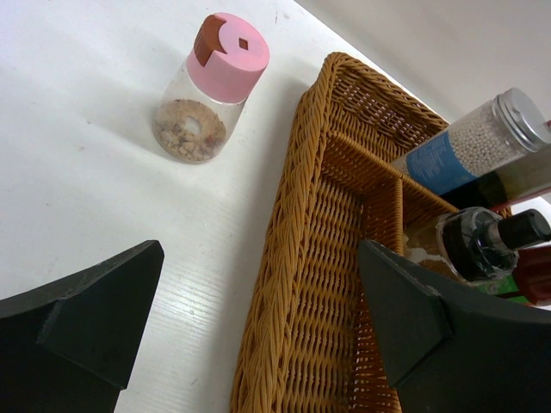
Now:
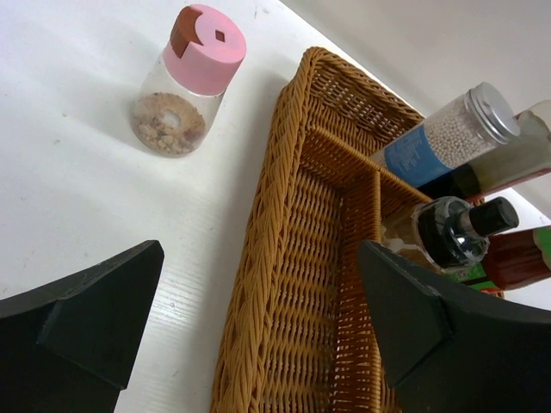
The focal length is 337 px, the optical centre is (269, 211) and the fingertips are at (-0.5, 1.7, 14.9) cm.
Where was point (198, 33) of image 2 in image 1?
[222, 42]
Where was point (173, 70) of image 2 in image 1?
[196, 77]
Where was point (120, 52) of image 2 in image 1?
[143, 59]
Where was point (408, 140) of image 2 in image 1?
[431, 147]
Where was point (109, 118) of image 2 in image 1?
[132, 124]
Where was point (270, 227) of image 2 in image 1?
[291, 236]
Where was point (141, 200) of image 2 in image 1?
[162, 206]
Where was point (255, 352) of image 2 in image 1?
[275, 363]
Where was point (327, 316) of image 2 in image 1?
[347, 326]
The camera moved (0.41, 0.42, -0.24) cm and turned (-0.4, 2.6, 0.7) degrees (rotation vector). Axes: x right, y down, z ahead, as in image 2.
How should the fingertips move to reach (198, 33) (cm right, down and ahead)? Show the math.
In image 1: (222, 42)
Lens distortion: small
Without the rotation = (222, 42) rotated by (0.4, -2.6, -0.7) degrees = (204, 38)
Disparity in x = 204 - 198 = 6 px, too small to triangulate
Depth ≈ 20.6 cm
Right of the camera = (x - centre x) * depth / focal length = (198 - 269) * 20.6 / 337 = -4.3 cm
Down from the camera = (y - centre y) * depth / focal length = (33 - 211) * 20.6 / 337 = -10.9 cm
Offset = (right, down, depth) - fingertips = (-4.3, -10.9, 20.6) - (-0.5, 1.7, 14.9) = (-3.8, -12.6, 5.7) cm
Between the fingers? no
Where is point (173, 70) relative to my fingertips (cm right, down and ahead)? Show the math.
In image 1: (196, 77)
Lens distortion: small
Without the rotation = (196, 77) rotated by (0.4, -2.6, -0.7) degrees = (178, 74)
Disparity in x = 178 - 173 = 5 px, too small to triangulate
Depth ≈ 21.8 cm
Right of the camera = (x - centre x) * depth / focal length = (173 - 269) * 21.8 / 337 = -6.2 cm
Down from the camera = (y - centre y) * depth / focal length = (70 - 211) * 21.8 / 337 = -9.1 cm
Offset = (right, down, depth) - fingertips = (-6.2, -9.1, 21.8) - (-0.5, 1.7, 14.9) = (-5.7, -10.8, 6.9) cm
Between the fingers? no
